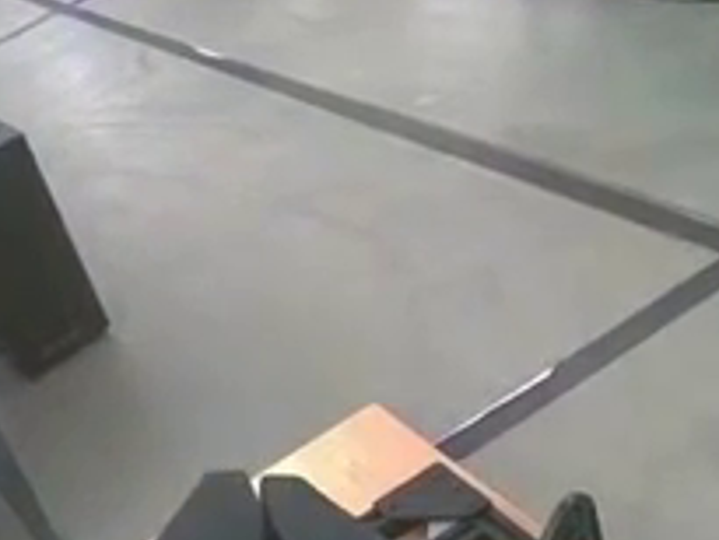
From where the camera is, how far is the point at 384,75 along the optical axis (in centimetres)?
369.6

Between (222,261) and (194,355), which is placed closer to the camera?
(194,355)

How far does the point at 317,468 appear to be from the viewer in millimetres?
931

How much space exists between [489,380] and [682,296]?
16.74 inches

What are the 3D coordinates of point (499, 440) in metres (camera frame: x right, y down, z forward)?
(0.253, 0.320, 2.206)

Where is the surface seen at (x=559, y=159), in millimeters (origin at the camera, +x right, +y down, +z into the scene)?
(478, -269, 3014)

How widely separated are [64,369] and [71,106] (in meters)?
1.72

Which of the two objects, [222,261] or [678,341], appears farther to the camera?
[222,261]

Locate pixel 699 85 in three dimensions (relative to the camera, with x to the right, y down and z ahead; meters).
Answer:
(0.839, -0.459, 3.149)

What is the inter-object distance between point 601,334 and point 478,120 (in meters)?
1.06

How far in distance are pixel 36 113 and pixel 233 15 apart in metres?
0.87

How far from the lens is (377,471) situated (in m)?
0.91

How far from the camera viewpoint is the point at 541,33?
3.66 meters

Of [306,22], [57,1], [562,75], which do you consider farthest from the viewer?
[57,1]

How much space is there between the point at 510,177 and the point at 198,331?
874mm

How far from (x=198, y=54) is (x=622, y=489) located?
2.75 metres

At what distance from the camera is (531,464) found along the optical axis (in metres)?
2.14

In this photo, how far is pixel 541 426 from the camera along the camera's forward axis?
221.1cm

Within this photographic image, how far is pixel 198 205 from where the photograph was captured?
3.28 metres

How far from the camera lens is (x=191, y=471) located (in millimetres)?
2305

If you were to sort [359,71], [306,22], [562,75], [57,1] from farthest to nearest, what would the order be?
[57,1] → [306,22] → [359,71] → [562,75]

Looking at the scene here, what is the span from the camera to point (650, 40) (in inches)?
134.97

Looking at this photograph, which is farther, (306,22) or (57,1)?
(57,1)
